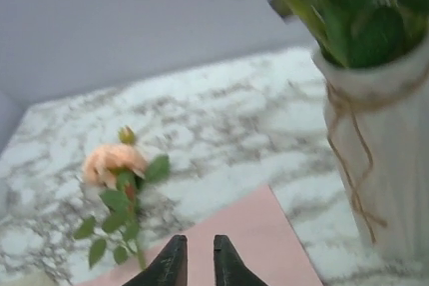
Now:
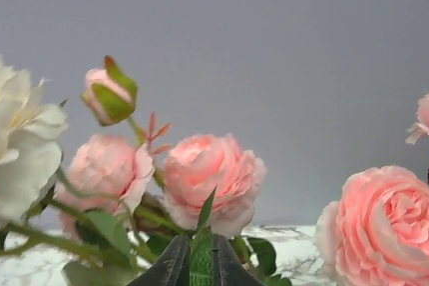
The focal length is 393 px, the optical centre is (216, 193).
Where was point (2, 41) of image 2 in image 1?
out of view
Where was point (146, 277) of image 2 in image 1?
on the gripper
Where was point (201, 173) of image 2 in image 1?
out of view
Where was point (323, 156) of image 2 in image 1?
out of view
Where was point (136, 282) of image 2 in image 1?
on the gripper
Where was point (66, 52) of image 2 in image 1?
out of view
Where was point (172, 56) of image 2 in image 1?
out of view
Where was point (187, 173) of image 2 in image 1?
out of view
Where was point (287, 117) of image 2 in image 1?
out of view
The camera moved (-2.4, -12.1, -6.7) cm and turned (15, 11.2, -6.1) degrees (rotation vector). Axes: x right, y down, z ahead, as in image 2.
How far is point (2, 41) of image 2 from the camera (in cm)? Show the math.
Same point in image 1: out of view, so can't triangulate
Estimated depth ≈ 57.5 cm
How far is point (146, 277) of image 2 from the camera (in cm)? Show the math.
Same point in image 1: it moves with the camera, so can't triangulate
Estimated depth ≈ 10.2 cm
